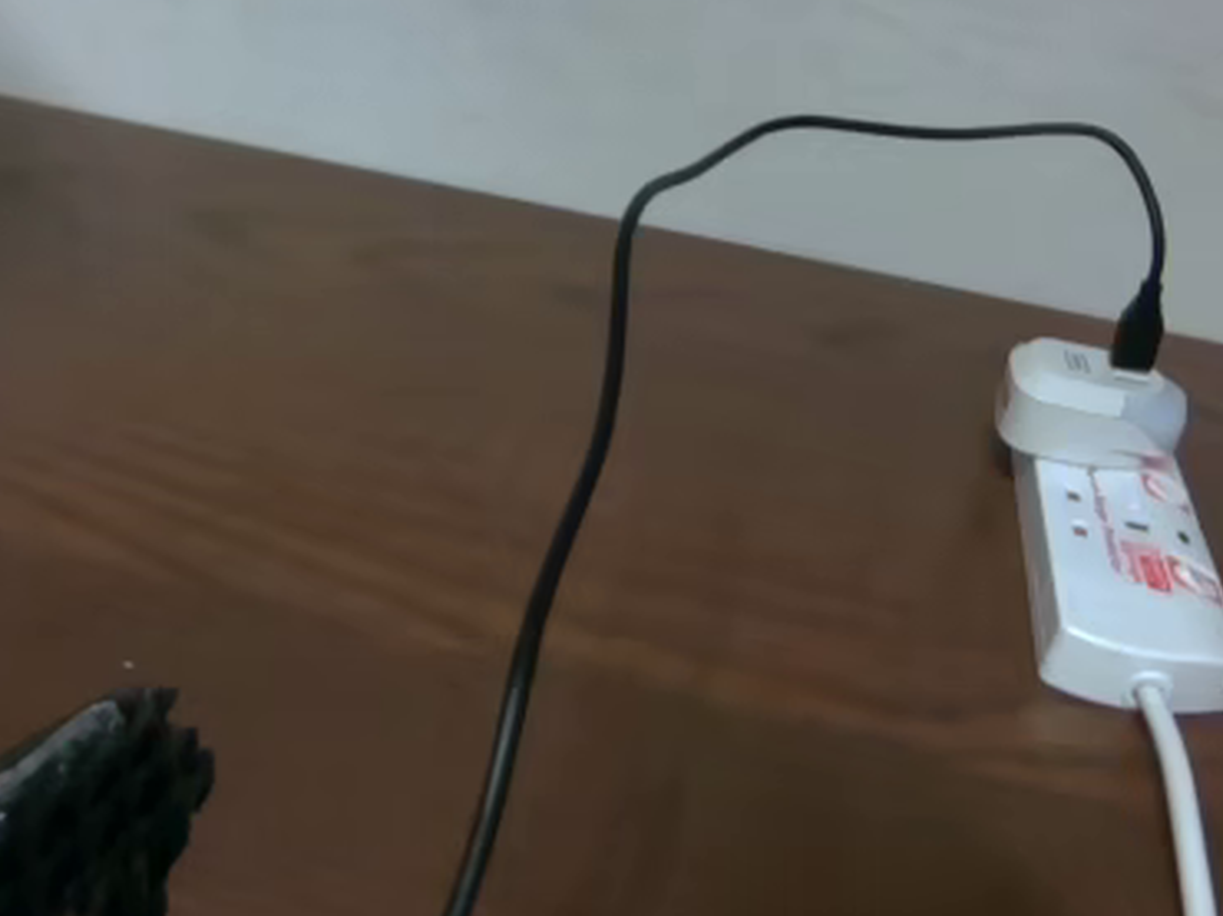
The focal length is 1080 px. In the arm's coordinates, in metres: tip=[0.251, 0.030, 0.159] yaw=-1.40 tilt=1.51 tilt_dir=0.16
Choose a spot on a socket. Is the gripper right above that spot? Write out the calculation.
Socket: at (1125, 534)
Spot straight below the gripper: below the image
Error right in the image ≈ 0.173 m
Error up in the image ≈ 0.242 m
Image right, in the arm's axes = (cos(yaw), sin(yaw)) = (cos(-1.40), sin(-1.40)) = (0.170, -0.985)
Image up, in the arm's axes = (-sin(yaw), cos(yaw)) = (0.985, 0.170)
Move = error right × image right + error up × image up = 0.173 × (0.170, -0.985) + 0.242 × (0.985, 0.170) = (0.268, -0.129) m
New position = tip + move = (0.251, 0.030) + (0.268, -0.129) = (0.519, -0.099) m
Length of the move = √(0.268² + (-0.129)²) = 0.297 m
Lined up (within 0.02 m)? 0.297 ≥ 0.02, so no
